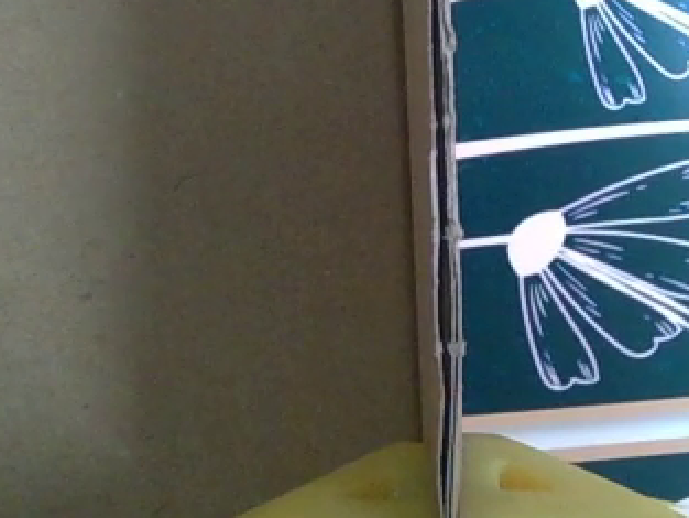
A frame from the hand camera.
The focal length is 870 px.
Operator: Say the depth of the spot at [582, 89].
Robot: about 443mm
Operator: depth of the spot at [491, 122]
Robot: about 453mm
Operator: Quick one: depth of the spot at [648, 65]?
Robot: about 436mm
